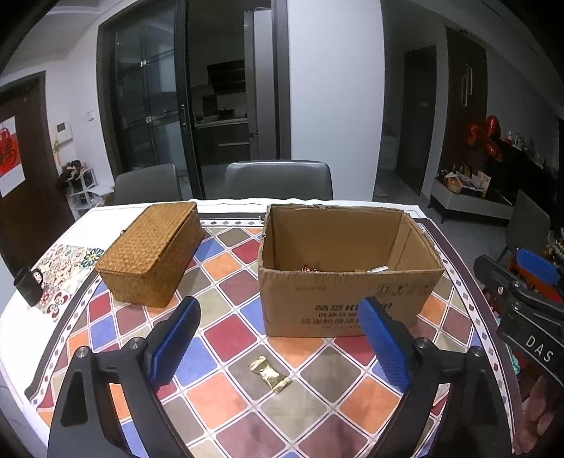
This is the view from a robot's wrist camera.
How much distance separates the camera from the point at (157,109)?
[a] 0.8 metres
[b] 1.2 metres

[b]

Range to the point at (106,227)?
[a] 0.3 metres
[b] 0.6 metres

[b]

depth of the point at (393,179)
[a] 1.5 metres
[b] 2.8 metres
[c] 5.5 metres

[b]

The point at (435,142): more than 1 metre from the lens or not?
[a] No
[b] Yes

[b]

